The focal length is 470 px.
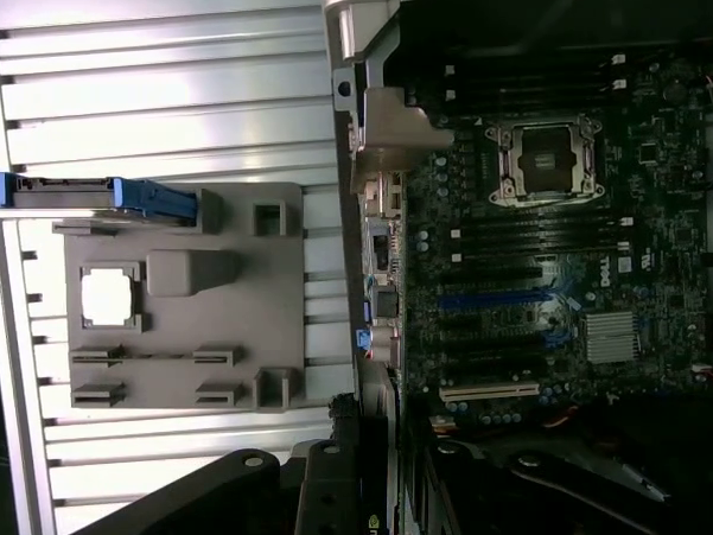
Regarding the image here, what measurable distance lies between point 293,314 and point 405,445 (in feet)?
1.00

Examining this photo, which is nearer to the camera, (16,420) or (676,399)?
(676,399)

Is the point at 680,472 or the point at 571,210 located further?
the point at 571,210

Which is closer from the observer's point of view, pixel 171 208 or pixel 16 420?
pixel 171 208

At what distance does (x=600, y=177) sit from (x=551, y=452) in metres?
0.24

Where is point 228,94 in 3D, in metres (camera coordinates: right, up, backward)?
(-0.116, 0.157, -0.424)

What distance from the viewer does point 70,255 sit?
423 mm

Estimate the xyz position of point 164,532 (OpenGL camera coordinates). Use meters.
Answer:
(-0.032, -0.045, -0.077)

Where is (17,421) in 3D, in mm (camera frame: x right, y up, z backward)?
(-324, -147, -436)

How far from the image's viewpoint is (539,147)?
1.331 feet

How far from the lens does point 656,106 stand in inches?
16.07

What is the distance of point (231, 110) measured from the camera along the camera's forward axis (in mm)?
425

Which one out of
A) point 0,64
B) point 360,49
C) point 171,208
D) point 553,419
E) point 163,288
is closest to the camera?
point 360,49

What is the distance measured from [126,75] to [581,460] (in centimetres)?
50.8

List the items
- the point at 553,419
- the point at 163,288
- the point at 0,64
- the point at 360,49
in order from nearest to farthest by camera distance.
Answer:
1. the point at 360,49
2. the point at 163,288
3. the point at 553,419
4. the point at 0,64

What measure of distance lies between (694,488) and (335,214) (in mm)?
330

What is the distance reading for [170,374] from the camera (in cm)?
42.8

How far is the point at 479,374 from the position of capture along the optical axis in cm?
41.6

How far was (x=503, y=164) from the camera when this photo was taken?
1.329 ft

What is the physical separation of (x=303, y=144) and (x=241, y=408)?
24.6 centimetres

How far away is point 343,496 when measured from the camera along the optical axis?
0.277 feet

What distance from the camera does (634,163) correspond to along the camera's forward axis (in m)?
0.41

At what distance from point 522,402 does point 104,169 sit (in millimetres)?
436
